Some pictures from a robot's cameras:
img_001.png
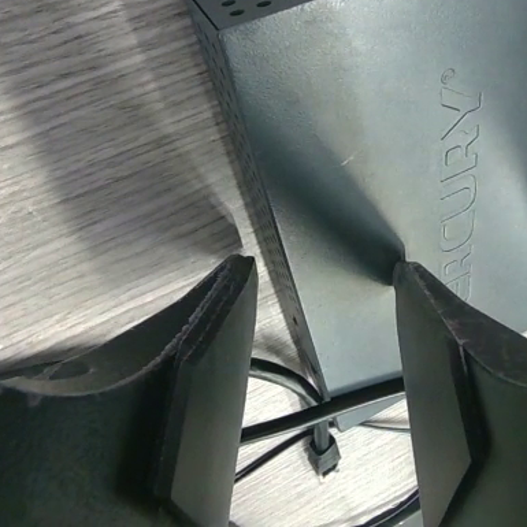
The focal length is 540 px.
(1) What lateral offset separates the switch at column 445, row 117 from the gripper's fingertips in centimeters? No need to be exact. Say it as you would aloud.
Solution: Right: three centimetres
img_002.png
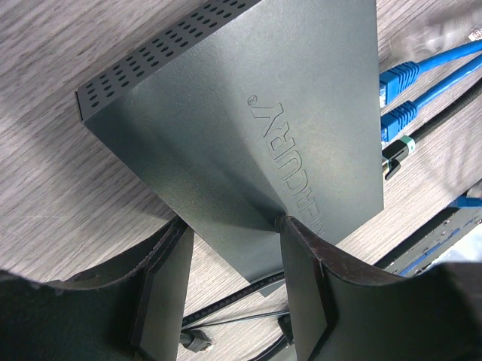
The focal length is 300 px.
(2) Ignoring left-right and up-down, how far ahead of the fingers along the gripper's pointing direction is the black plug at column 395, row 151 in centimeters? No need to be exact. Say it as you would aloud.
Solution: Five centimetres
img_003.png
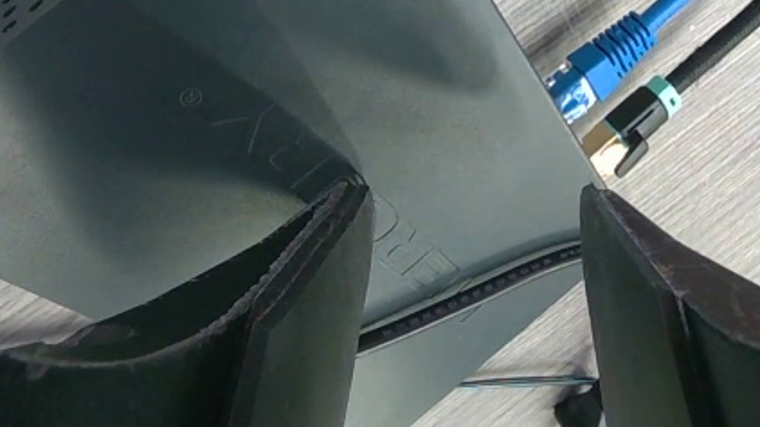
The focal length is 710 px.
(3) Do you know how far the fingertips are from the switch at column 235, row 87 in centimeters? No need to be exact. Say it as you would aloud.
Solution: Five centimetres
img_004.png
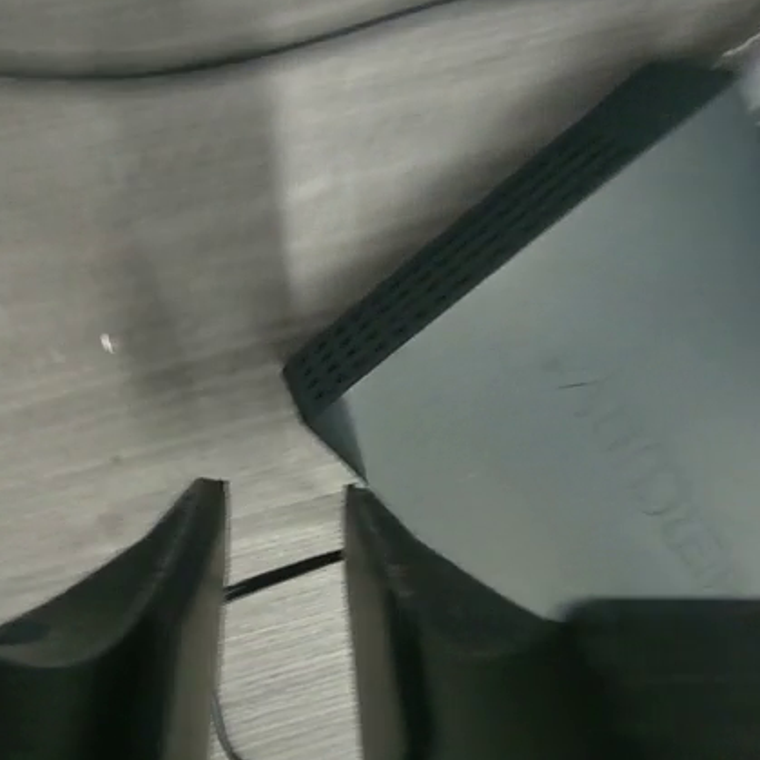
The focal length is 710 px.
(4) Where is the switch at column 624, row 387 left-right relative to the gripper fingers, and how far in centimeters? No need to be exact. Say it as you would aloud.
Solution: Right: seven centimetres
